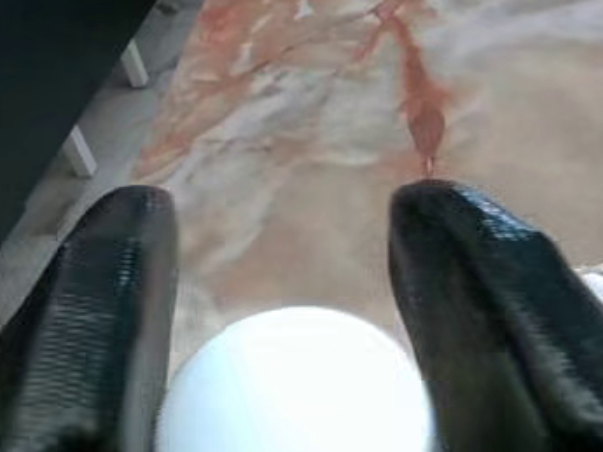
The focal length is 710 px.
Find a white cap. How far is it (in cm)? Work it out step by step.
Position in the image: (299, 438)
Endpoints: (156, 441), (437, 441)
Span in pixels = 437 - 156 = 281 px
Real span ≈ 2.8 cm
Distance = focal length · real span / span in pixels = 710 · 2.8 / 281 = 7.1 cm
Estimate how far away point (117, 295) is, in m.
0.071
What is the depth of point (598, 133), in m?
0.290
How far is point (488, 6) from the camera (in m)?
0.396
